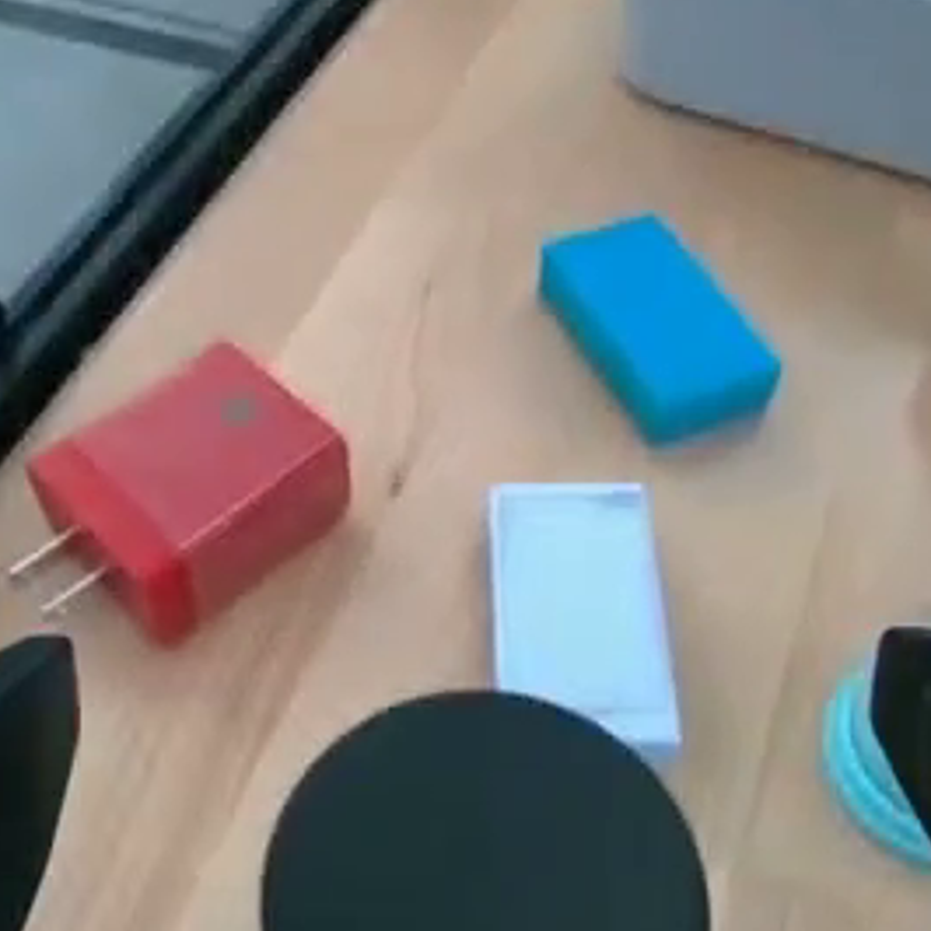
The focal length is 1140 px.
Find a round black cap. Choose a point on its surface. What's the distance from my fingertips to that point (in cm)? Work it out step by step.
Where the fingertips would meet: pixel (493, 687), depth: about 10.9 cm
Round black cap: pixel (484, 883), depth: about 11.5 cm
Ahead = object depth - fingertip depth = 11.5 - 10.9 = 0.6 cm
Right of the fingertips: about 0.0 cm
Down from the fingertips: about 2.1 cm
Total distance = sqrt(ahead^2 + right^2 + down^2) = sqrt(0.6^2 + 0.0^2 + 2.1^2) = 2.2 cm
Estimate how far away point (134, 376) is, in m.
0.302
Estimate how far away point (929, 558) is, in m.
0.258
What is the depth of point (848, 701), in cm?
23.1
